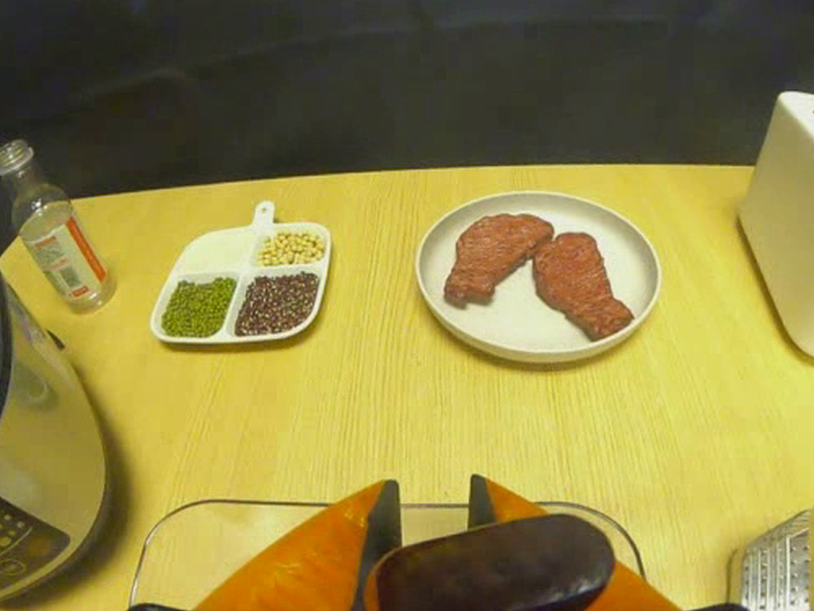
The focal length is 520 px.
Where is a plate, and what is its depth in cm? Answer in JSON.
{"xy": [516, 329], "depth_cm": 39.7}
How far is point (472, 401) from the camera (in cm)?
35.3
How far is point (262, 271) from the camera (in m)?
0.459
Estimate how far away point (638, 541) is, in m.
0.257
